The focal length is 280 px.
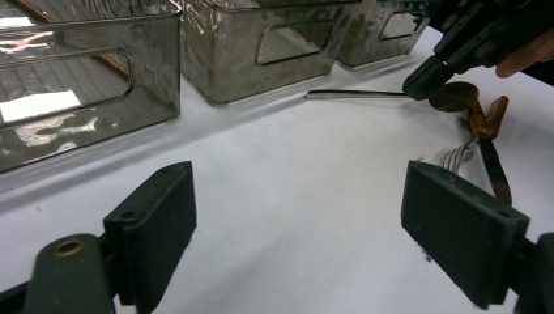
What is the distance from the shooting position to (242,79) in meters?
0.221

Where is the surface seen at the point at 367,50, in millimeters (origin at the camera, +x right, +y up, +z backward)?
(105, 120, -319)

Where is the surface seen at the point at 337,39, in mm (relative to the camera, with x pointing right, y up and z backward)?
(59, 111, -268)

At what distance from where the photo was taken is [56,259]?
56 mm

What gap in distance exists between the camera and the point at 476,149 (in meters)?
0.268

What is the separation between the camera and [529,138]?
0.310 metres

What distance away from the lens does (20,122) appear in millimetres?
137

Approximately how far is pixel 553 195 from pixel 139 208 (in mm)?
328

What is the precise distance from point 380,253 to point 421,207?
9.1 centimetres

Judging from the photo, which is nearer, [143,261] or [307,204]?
[143,261]

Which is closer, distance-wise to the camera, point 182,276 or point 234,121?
point 182,276

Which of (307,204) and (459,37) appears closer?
(307,204)

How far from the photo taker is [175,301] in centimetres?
12.7

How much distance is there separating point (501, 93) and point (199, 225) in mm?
432

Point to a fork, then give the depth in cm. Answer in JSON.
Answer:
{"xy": [457, 156], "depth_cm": 24.8}

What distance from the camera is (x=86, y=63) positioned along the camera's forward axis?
222mm

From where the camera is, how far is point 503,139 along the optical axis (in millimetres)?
296

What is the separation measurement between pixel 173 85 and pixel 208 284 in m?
0.125

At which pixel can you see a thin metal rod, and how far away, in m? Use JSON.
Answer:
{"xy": [356, 94], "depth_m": 0.285}
